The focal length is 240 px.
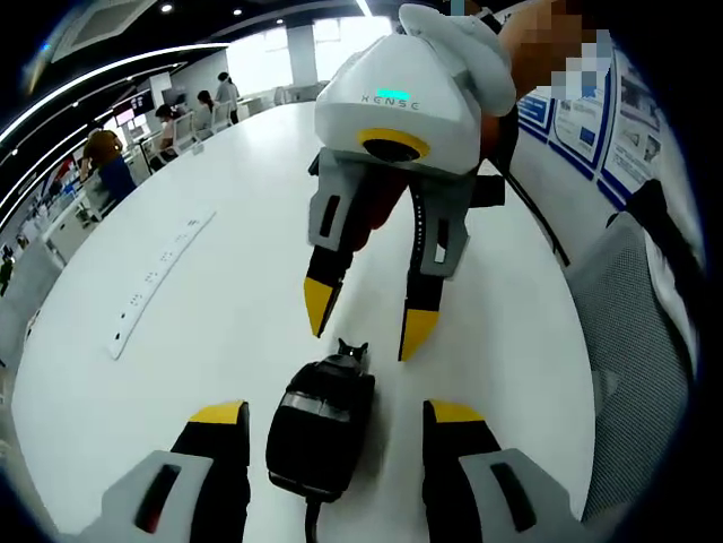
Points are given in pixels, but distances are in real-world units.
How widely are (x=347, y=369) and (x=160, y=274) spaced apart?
31.8cm

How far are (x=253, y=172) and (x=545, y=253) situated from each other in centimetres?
57.8

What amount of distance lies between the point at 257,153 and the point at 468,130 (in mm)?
654

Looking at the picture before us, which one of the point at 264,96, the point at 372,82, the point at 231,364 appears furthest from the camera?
the point at 264,96

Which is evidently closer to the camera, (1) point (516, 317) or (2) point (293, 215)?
(1) point (516, 317)

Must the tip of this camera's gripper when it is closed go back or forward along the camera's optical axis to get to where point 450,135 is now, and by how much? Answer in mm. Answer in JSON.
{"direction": "back", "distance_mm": 52}

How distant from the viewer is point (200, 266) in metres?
0.281

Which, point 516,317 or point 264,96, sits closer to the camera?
point 516,317

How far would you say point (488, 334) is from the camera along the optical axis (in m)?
0.203

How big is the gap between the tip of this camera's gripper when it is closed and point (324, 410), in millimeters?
23

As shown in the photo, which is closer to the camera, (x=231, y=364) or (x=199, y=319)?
(x=231, y=364)

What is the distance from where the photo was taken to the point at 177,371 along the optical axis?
188 millimetres

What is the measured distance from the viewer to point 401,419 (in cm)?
16.3

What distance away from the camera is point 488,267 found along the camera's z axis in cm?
25.8

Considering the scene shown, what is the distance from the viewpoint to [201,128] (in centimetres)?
249.4

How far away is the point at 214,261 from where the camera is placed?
284mm

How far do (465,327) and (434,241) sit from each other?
11.7cm

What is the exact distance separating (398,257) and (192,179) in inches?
22.84

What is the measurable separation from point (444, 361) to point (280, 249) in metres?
0.223

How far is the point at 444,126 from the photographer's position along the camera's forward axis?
0.060 meters

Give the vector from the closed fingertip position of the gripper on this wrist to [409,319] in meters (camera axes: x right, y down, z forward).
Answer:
(0.037, -0.036, 0.037)

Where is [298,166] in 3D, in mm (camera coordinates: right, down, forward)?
(-102, -250, 461)

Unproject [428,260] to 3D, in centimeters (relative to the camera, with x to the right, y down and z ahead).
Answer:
(4.9, -1.5, 14.0)

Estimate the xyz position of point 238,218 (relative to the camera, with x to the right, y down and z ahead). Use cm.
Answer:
(-17.1, -10.4, 34.5)

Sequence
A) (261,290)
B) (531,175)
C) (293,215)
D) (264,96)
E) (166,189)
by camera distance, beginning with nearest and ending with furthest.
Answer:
(261,290) < (293,215) < (166,189) < (531,175) < (264,96)

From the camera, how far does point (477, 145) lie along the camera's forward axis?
0.069 m

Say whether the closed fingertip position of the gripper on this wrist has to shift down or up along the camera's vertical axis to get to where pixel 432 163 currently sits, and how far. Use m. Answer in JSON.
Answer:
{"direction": "up", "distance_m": 0.111}
